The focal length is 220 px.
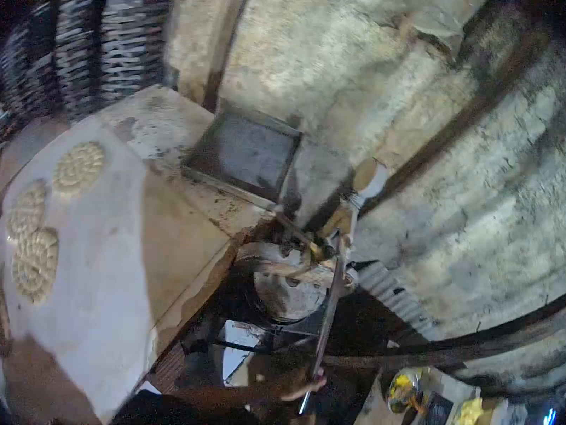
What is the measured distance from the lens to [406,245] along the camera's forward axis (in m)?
1.158

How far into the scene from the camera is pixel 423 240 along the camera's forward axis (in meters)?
1.074

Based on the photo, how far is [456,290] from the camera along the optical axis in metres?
1.014

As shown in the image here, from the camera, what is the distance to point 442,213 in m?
0.924

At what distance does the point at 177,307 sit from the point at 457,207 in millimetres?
1283

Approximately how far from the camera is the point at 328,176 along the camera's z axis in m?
1.317

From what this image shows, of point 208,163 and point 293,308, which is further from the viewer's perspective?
point 208,163

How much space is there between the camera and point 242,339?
131.4cm

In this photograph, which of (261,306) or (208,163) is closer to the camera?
(261,306)

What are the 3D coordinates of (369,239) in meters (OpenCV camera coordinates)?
(0.545, 0.166, 1.288)

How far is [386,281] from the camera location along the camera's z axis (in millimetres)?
1309

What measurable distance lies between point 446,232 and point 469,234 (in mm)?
145

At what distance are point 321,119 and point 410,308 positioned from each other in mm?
1398

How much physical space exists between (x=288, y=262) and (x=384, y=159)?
69.0 centimetres

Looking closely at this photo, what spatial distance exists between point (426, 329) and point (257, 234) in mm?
1516

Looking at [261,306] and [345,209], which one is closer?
[345,209]

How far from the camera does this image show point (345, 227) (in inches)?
21.74

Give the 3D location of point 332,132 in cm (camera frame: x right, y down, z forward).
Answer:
(26.4, -43.4, 110.5)

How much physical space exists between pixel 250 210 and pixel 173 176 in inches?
13.70

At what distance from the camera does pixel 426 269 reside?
113.3 centimetres

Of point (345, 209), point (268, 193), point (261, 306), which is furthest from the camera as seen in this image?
point (268, 193)

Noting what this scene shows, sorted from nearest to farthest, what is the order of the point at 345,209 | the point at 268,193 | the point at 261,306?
the point at 345,209 < the point at 261,306 < the point at 268,193

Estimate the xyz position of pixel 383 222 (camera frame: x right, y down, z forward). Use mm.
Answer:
(587, 52, 1182)
